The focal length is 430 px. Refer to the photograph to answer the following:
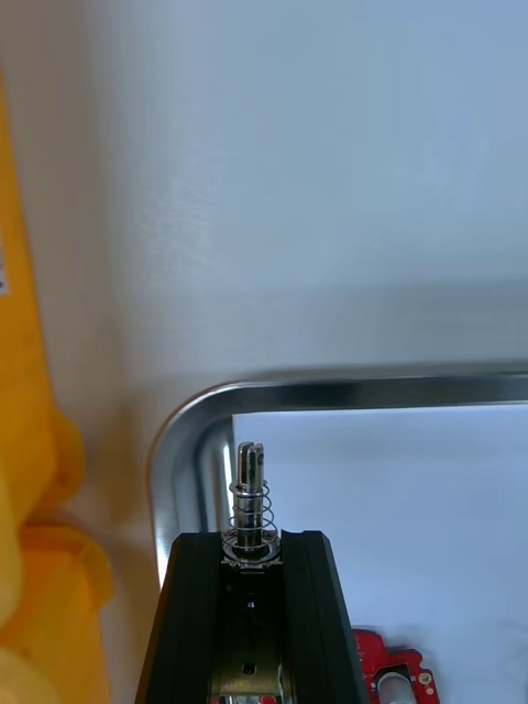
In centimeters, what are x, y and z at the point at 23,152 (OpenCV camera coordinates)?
(-8.6, -7.1, 16.1)

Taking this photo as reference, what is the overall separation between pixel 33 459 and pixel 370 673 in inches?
7.29

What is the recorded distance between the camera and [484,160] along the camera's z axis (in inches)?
6.32

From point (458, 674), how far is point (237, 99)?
282 millimetres

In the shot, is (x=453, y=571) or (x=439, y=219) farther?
(x=453, y=571)

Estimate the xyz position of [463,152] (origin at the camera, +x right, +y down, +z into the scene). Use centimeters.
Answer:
(7.8, -7.1, 16.0)

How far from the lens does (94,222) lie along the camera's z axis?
166mm

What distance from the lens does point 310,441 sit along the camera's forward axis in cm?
18.4

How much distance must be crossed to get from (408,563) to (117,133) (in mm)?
221

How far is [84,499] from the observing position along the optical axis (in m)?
0.19

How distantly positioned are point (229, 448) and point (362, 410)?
0.06 m

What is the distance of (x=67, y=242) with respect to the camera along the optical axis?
168 millimetres

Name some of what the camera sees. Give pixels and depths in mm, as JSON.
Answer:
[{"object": "metal tray", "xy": [330, 388], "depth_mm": 150}, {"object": "round red circuit board", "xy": [385, 673], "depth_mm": 203}]

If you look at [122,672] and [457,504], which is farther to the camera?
[122,672]

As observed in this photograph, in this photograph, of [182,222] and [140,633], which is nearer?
[182,222]

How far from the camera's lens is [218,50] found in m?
0.15

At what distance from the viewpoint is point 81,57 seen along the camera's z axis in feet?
0.50

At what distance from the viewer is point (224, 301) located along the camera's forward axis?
17.3 centimetres
